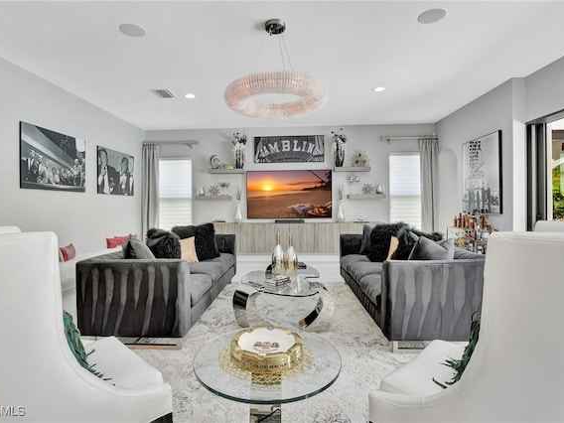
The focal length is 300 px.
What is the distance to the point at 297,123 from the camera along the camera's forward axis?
5.87 m

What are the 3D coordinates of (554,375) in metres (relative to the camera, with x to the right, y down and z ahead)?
(0.70, 0.43, 0.79)

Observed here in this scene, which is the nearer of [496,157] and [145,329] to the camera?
[145,329]

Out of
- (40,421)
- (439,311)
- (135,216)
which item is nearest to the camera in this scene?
(40,421)

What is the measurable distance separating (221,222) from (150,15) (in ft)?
13.2

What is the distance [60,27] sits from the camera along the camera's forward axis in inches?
99.8

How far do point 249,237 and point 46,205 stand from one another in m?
3.28

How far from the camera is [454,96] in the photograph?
453cm

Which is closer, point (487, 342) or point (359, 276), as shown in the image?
point (487, 342)

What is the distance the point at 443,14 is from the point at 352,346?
9.16 feet

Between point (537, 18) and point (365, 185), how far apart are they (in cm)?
383

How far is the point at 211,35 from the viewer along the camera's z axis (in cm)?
271

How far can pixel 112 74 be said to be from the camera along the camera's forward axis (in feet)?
11.5

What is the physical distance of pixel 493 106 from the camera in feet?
14.0

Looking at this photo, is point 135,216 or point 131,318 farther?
point 135,216

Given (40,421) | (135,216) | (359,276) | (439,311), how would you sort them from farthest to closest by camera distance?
(135,216) > (359,276) > (439,311) > (40,421)

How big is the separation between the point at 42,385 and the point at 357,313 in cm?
275

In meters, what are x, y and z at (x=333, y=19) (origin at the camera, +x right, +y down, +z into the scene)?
(0.43, -1.61, 2.52)

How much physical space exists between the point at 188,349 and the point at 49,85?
373 centimetres

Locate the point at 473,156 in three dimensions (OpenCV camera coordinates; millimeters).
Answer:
(2970, -858, 4740)

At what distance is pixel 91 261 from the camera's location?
2367 millimetres

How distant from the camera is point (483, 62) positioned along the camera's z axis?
133 inches

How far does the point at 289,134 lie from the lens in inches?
244
